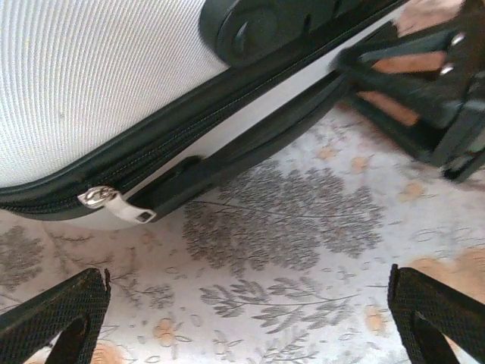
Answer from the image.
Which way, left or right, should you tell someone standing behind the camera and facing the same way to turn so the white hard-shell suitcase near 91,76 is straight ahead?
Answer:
left
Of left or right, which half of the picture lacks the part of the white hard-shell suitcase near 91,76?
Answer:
right
